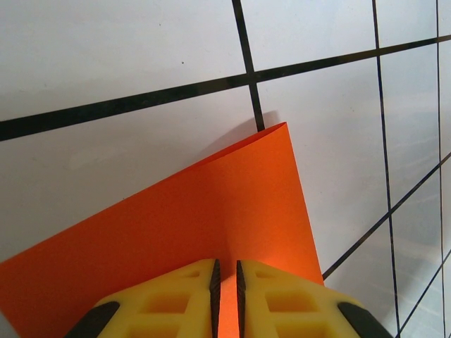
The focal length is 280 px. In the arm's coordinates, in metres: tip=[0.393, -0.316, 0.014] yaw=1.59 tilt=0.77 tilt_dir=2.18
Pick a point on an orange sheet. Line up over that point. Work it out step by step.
Orange sheet: at (211, 204)
Spot straight below the gripper: (227, 271)
Error right in the picture ≈ -0.007 m
Error up in the picture ≈ 0.023 m
Picture right, in the arm's axes = (cos(yaw), sin(yaw)) = (cos(1.59), sin(1.59)) = (-0.019, 1.000)
Picture up, in the arm's axes = (-sin(yaw), cos(yaw)) = (-1.000, -0.019)
Move = error right · picture right + error up · picture up = -0.007 · (-0.019, 1.000) + 0.023 · (-1.000, -0.019) = (-0.023, -0.007) m
New position = tip + move = (0.393, -0.316) + (-0.023, -0.007) = (0.370, -0.323) m
Length of the move = √((-0.023)² + (-0.007)²) = 0.024 m
Lined up to begin with (within 0.02 m)? 0.024 ≥ 0.02, so no
